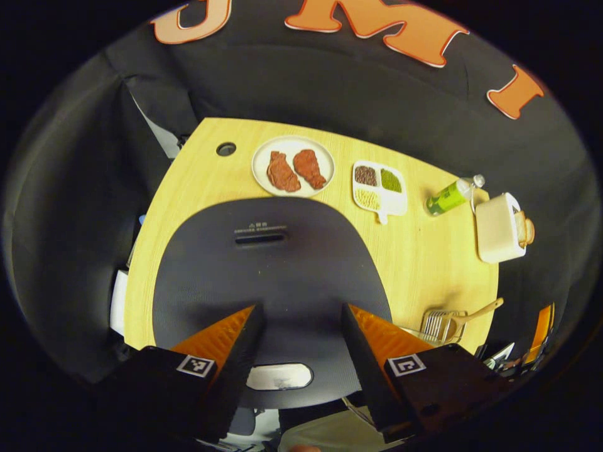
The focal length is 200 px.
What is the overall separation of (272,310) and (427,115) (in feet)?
2.02

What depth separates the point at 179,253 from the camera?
0.638ft

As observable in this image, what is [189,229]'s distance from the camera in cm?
21.5

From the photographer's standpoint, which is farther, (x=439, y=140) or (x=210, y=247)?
(x=439, y=140)

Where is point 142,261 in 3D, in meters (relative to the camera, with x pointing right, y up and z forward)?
(-0.357, -0.089, 0.340)

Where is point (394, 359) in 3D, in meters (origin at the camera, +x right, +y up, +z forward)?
(0.045, -0.072, 0.068)

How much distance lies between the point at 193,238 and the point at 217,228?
33 millimetres

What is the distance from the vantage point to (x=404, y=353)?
0.244ft

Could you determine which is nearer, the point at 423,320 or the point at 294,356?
the point at 294,356

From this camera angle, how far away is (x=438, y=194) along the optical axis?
446 millimetres

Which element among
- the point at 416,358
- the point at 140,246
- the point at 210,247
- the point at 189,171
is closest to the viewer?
the point at 416,358

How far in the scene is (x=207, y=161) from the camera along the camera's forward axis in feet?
1.52

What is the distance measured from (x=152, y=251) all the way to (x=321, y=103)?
2.014 feet

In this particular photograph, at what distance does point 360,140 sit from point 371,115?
0.352 feet

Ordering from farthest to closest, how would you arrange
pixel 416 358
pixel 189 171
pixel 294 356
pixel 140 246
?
pixel 189 171 > pixel 140 246 > pixel 294 356 > pixel 416 358

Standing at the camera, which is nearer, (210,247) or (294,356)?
(294,356)

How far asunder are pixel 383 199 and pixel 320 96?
1.195 feet

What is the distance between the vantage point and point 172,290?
16.7 cm

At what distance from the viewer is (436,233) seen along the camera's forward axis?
0.48 metres

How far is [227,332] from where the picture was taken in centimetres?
10.8

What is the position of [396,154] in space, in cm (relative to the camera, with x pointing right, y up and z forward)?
(30.7, 26.5, 56.1)

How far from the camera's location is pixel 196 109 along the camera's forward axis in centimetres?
60.4

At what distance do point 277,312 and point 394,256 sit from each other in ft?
1.17
